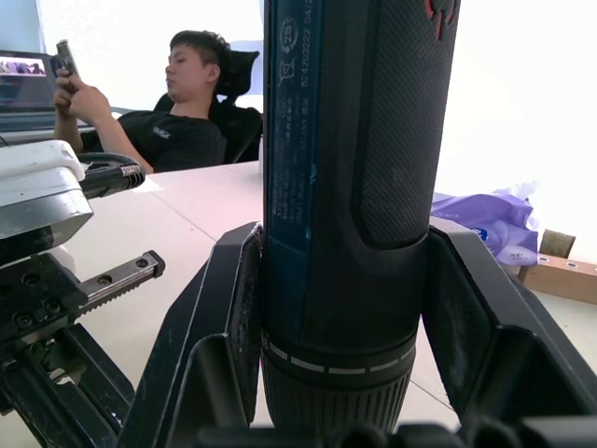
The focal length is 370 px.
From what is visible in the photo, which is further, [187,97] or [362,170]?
[187,97]

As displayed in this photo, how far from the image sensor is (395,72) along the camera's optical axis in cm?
6.1

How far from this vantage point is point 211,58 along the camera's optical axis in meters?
1.066

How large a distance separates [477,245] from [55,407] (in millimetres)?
140

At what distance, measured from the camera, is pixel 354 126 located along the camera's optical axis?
0.207 ft

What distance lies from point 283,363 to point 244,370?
1.7cm

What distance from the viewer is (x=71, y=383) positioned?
128 millimetres

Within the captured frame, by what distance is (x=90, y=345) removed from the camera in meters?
0.136

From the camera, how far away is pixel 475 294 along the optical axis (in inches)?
2.43

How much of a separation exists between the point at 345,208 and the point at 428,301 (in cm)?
3.2

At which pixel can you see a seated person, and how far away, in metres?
(177, 121), 1.007 metres

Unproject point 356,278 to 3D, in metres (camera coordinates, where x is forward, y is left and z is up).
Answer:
(0.071, -0.011, -0.011)

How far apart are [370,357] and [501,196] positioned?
0.421 m

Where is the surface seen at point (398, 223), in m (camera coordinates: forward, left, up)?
(0.069, -0.019, -0.001)

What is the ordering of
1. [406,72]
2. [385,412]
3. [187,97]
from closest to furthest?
1. [406,72]
2. [385,412]
3. [187,97]

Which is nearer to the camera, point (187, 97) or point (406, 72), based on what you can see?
point (406, 72)

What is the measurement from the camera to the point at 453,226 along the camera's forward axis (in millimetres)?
82

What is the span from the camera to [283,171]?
0.070 m
